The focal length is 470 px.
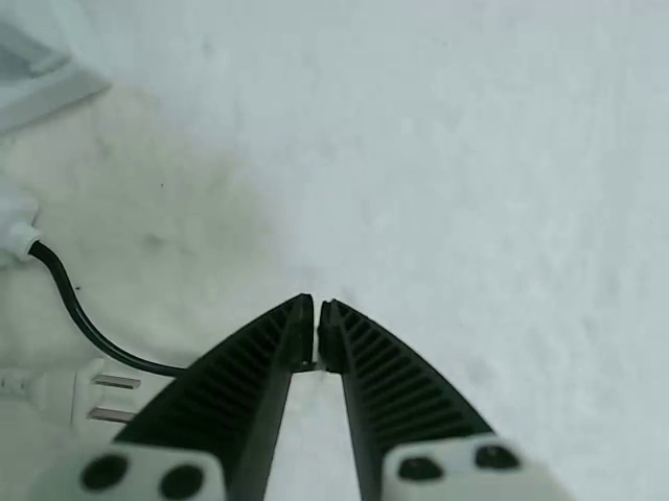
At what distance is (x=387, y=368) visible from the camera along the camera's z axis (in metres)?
0.105

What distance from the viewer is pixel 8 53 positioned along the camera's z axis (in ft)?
0.451

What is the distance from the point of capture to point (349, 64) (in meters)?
0.159

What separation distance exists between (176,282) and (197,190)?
0.109 feet

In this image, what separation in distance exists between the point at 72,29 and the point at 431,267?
0.449ft

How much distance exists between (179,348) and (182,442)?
0.305ft

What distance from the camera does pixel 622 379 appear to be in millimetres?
171

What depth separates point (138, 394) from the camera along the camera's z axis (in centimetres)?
17.0

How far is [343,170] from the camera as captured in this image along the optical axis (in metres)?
0.163

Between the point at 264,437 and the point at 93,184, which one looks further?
the point at 93,184

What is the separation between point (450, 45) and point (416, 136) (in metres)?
0.032

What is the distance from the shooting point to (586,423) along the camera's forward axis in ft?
0.566

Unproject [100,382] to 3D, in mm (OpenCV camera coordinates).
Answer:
(-86, 47, 167)

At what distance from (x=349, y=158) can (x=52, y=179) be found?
102 millimetres

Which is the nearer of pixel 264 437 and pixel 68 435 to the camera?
pixel 264 437

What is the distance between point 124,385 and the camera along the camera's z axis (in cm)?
16.9

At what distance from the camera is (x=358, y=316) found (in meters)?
0.126

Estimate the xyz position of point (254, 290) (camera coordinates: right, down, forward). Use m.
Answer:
(-0.032, 0.014, 0.167)

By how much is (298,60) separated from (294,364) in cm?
10.1

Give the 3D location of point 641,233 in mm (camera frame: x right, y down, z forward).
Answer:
(104, -6, 166)

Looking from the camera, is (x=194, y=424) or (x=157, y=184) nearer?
(x=194, y=424)
